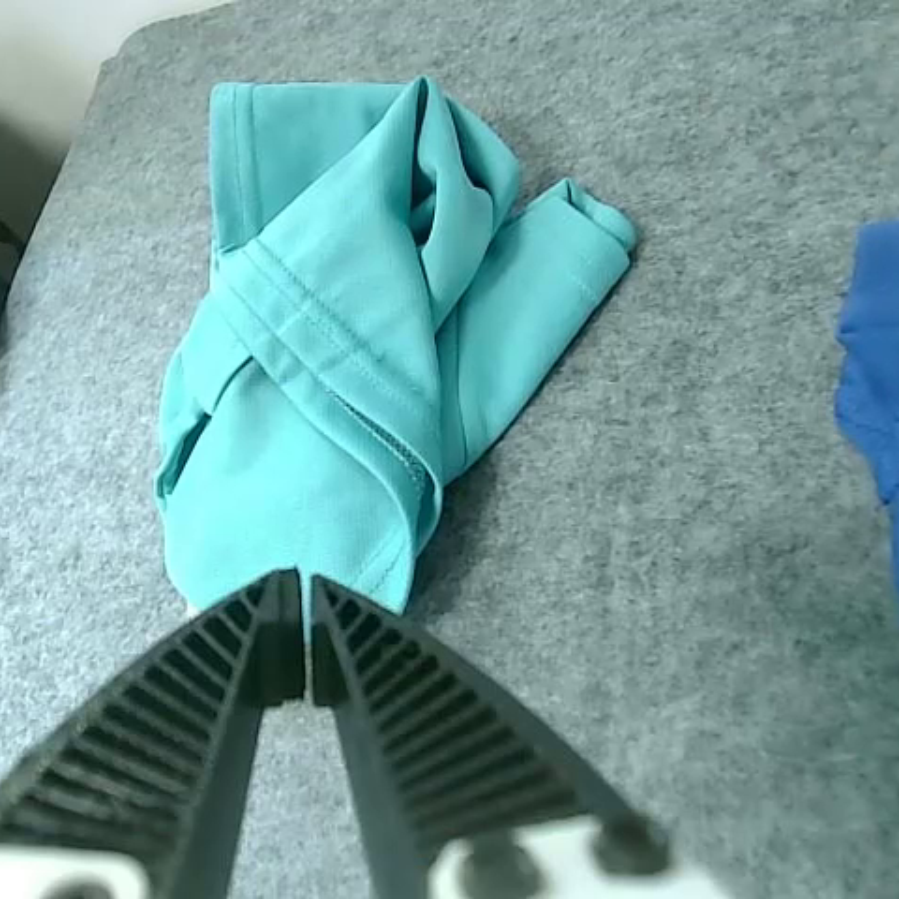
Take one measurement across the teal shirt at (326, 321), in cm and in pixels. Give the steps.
Real size ~ 18.4 cm
Endpoints: (165, 565), (467, 109)
Apparent size = sqrt((467 - 165)**2 + (565 - 109)**2) = 547 px
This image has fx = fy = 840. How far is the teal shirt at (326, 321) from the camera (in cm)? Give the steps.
Distance from the camera = focal length * real size / apparent size = 840 * 18.4 / 547 = 28.3 cm
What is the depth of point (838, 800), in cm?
17.9
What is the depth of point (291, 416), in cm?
26.9
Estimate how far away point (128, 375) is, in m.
0.397
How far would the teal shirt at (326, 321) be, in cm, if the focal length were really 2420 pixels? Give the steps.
Distance from the camera = focal length * real size / apparent size = 2420 * 18.4 / 547 = 81.4 cm
